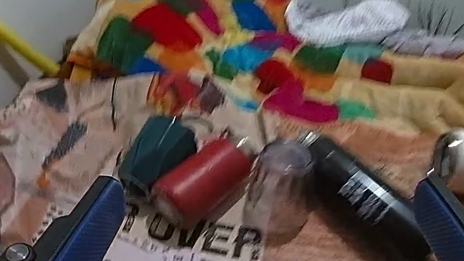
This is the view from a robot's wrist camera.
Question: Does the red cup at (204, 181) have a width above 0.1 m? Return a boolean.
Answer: False

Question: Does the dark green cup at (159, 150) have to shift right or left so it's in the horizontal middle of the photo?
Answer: Right.

